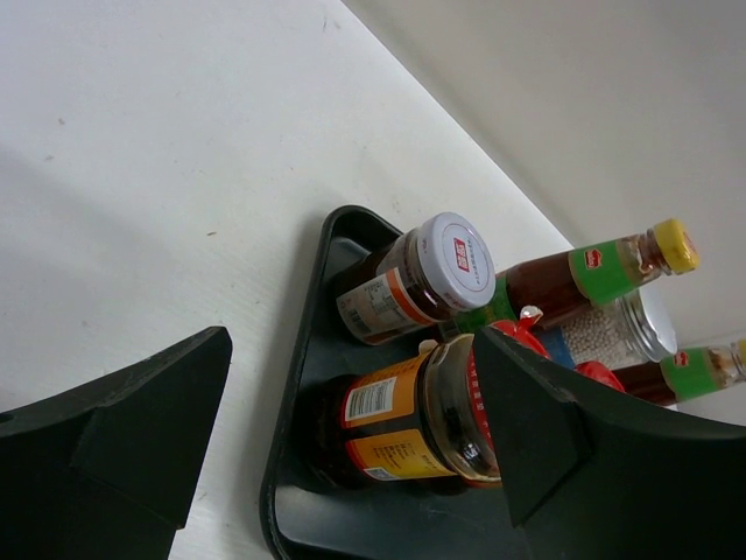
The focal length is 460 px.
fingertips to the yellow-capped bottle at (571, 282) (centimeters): 20
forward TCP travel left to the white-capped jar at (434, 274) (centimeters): 9
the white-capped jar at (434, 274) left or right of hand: right
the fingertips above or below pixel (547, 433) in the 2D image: above
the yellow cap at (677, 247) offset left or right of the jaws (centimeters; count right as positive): +19
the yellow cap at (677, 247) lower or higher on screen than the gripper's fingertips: higher
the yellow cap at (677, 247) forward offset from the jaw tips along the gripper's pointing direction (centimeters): 10
